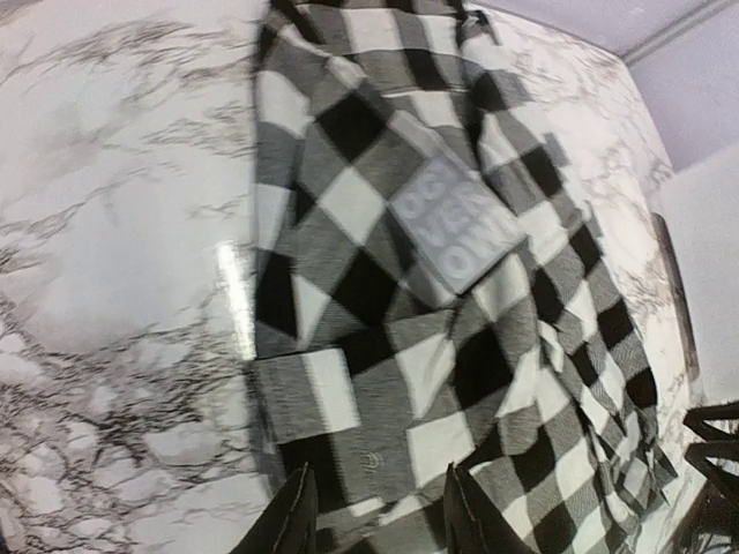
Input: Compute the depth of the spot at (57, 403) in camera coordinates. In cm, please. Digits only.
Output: 14.6
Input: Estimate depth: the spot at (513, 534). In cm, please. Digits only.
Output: 6.1
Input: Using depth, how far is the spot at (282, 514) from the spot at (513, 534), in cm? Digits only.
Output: 4.6
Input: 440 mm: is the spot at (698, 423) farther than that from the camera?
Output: No
